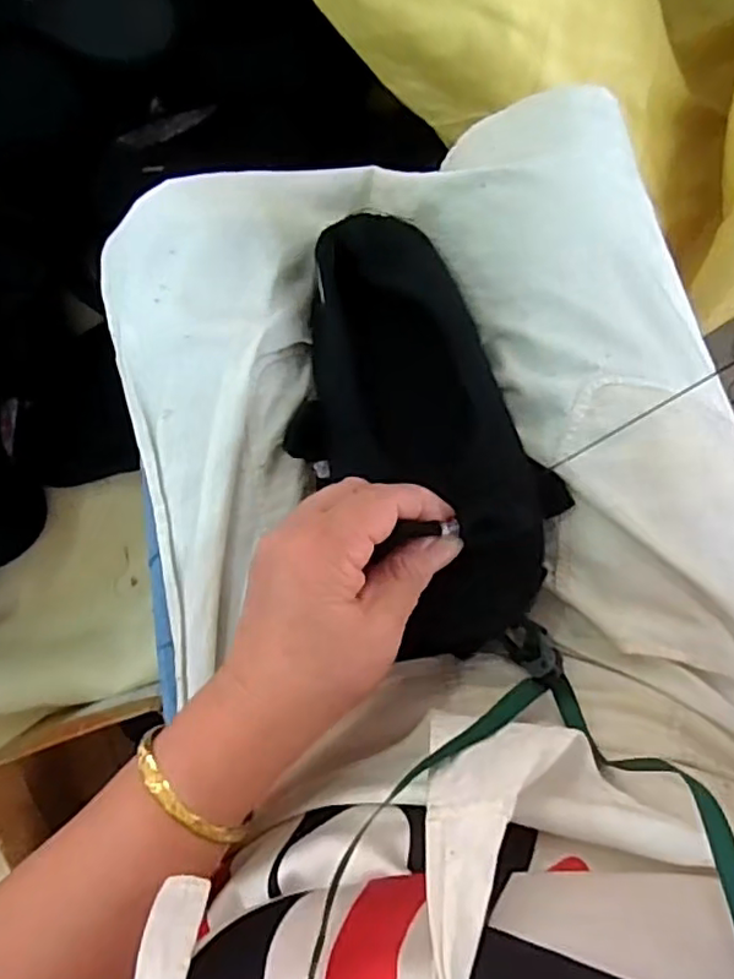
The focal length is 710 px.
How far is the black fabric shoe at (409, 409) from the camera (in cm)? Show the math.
Opposite edges: (318, 236), (523, 619)
Actual span across the view ≈ 21.7 cm
Span in the image = √((523 − 318)² + (619 − 236)²) = 434 px
Distance from the camera = focal length × actual span / span in the image = 710 × 21.7 / 434 = 35.5 cm
